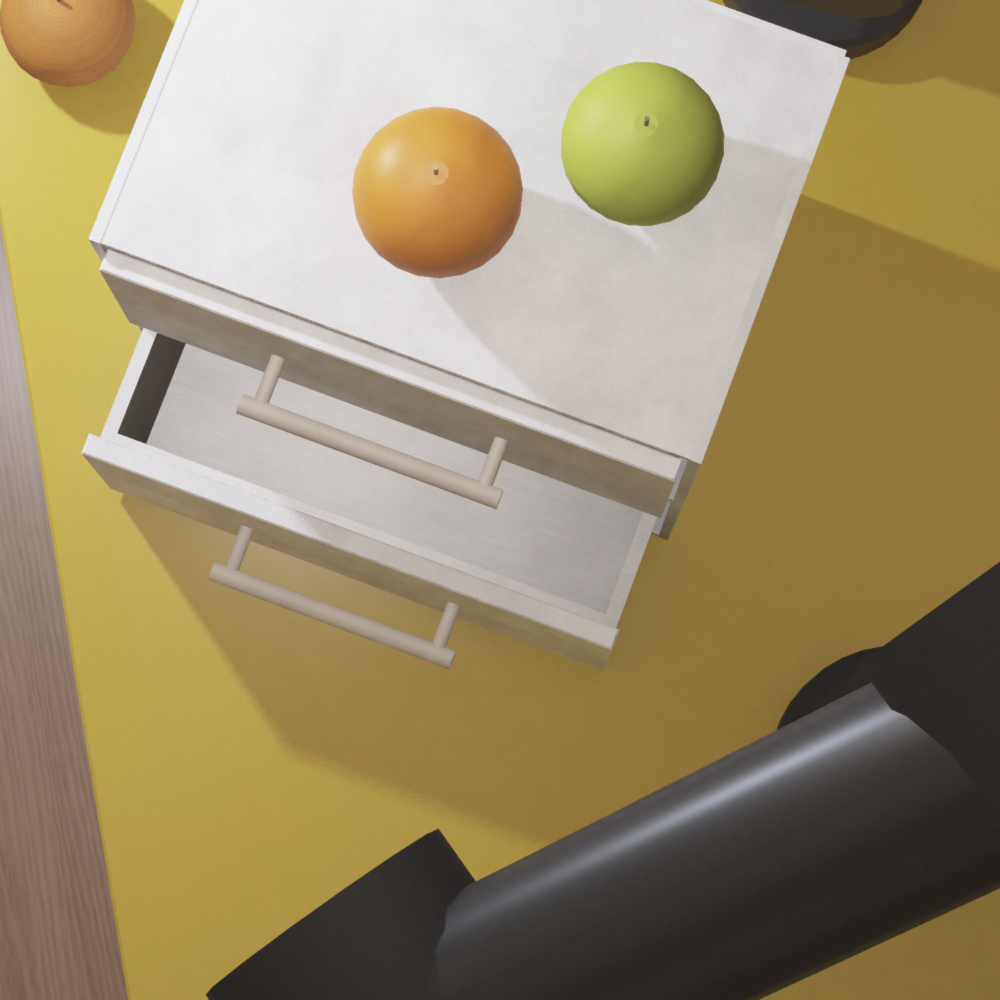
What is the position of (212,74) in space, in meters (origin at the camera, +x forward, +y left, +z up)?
(1.532, 0.146, 0.216)

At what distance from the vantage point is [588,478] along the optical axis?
1599 mm

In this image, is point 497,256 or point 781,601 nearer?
point 497,256

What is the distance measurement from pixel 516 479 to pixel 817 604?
192 mm

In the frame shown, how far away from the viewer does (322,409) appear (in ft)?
5.871

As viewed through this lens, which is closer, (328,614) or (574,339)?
(574,339)

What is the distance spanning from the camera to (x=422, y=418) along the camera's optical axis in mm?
1607

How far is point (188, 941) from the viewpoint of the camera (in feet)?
5.751

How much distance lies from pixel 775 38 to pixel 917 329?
12.63 inches

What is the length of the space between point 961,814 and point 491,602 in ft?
2.123

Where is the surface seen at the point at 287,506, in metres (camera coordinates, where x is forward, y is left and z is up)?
(1.675, 0.118, -0.004)

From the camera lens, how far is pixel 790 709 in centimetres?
174.2

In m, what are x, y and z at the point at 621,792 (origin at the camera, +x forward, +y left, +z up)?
(1.766, -0.071, -0.171)

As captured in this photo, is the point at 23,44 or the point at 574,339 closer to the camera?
the point at 574,339

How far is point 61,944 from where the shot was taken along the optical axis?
239.1cm

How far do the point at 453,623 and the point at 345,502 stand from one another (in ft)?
0.398

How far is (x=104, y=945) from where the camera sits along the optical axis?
7.846 feet

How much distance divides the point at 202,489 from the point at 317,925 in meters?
0.576

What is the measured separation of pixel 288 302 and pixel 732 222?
0.227 meters

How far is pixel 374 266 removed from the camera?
59.77 inches

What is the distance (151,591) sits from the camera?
1782mm
